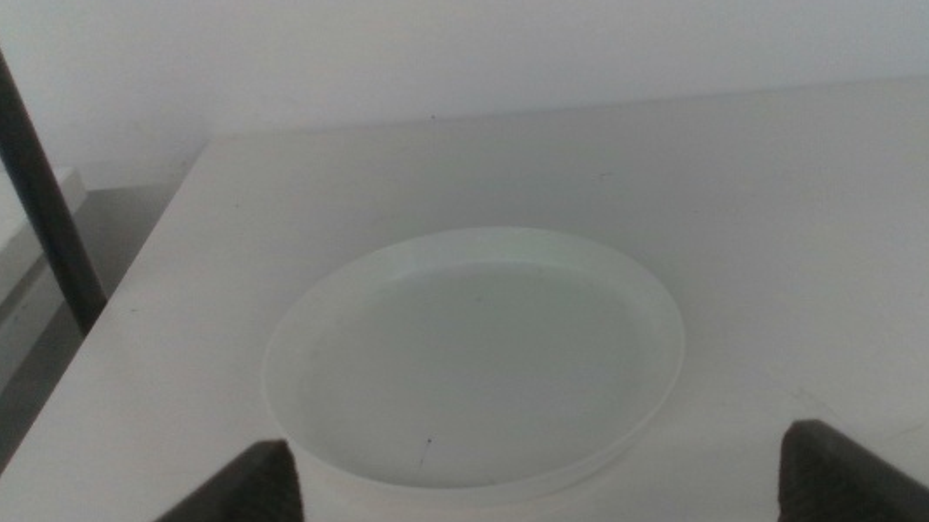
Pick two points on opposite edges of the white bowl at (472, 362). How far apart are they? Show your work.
True size ≈ 18.4 cm
Edges: (263, 364), (682, 364)
Size in the image = 682 − 263 = 419 px
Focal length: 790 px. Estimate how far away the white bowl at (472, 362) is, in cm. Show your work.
Depth = focal length × true size / size in the image = 790 × 18.4 / 419 = 34.7 cm
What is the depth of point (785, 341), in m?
0.36
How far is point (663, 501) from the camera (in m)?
0.29
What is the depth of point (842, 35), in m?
0.61
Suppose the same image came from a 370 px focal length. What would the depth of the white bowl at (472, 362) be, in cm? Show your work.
Depth = focal length × true size / size in the image = 370 × 18.4 / 419 = 16.2 cm
